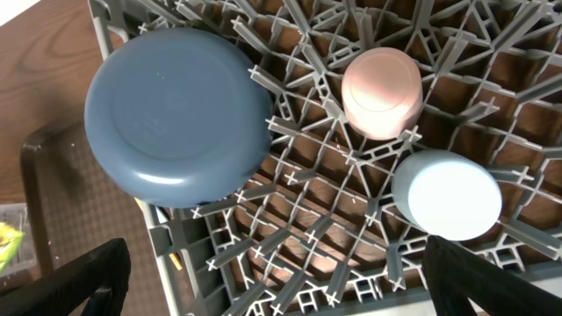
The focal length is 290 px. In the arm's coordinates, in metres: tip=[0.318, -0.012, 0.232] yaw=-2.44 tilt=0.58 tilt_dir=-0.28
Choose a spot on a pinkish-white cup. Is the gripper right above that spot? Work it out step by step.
Pinkish-white cup: pixel (381, 86)
Spot straight below the gripper: (351, 198)
Error right in the picture ≈ 0.033 m
Error up in the picture ≈ 0.093 m
Picture right, in the arm's axes = (cos(yaw), sin(yaw)) = (cos(-2.44), sin(-2.44)) = (-0.764, -0.645)
Picture up, in the arm's axes = (-sin(yaw), cos(yaw)) = (0.645, -0.764)
Move = error right * picture right + error up * picture up = 0.033 * (-0.764, -0.645) + 0.093 * (0.645, -0.764) = (0.035, -0.092) m
Target = tip + move = (0.318, -0.012) + (0.035, -0.092) = (0.353, -0.104) m
Length of the move = sqrt(0.035^2 + (-0.092)^2) = 0.098 m
Lined up (within 0.02 m)? 0.098 >= 0.02, so no
